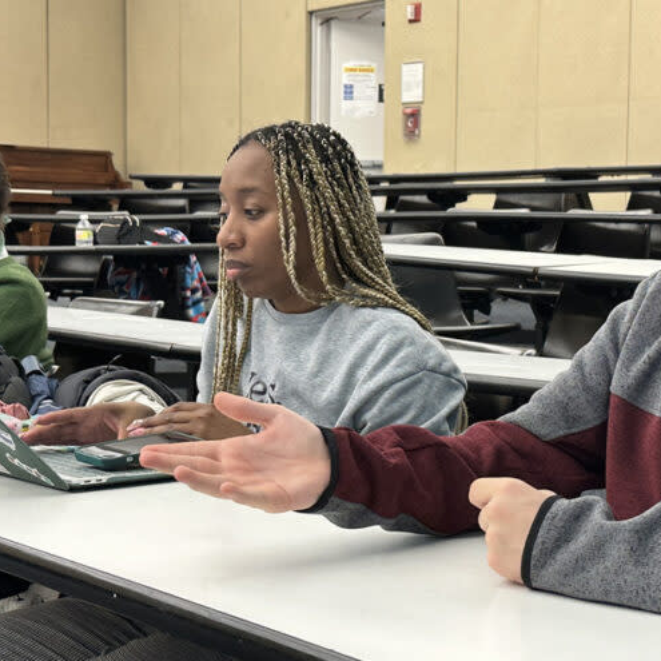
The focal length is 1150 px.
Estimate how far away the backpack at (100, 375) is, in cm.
195.1
